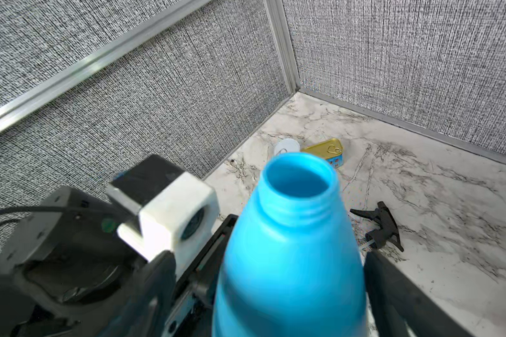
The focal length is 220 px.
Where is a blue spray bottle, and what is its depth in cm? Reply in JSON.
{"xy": [290, 288], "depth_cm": 7.2}
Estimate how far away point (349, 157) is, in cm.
57.2
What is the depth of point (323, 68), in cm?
70.7
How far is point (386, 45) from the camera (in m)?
0.515
